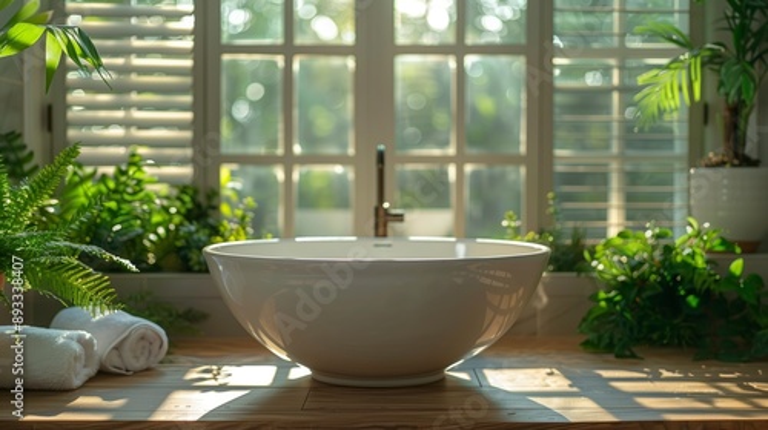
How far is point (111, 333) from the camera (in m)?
2.443
